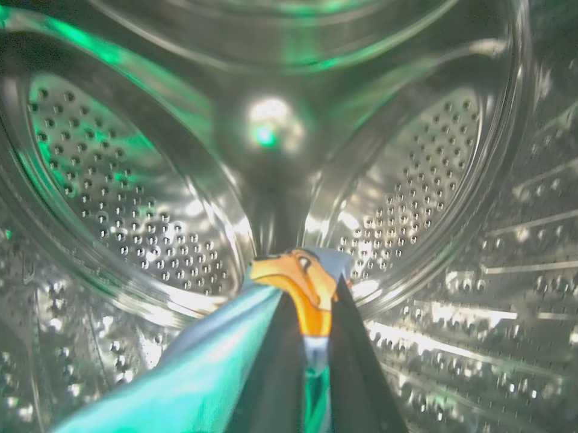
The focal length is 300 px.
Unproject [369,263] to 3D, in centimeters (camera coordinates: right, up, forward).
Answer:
(9.1, -5.3, 32.4)

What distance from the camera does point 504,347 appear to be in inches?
8.69

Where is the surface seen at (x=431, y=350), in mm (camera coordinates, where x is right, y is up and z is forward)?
(136, -129, 267)

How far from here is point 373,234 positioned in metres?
0.316

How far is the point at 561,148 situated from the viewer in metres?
0.215

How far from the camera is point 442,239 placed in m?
0.305

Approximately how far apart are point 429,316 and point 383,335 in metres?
0.054

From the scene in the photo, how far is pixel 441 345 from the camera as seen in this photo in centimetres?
26.5

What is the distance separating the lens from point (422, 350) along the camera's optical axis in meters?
0.275

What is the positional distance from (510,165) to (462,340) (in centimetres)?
17.1

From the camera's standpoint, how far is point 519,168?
0.817ft

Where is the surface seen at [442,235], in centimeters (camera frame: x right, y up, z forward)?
(16.7, -2.1, 30.5)

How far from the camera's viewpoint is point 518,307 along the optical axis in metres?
0.224

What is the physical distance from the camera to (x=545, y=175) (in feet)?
0.748
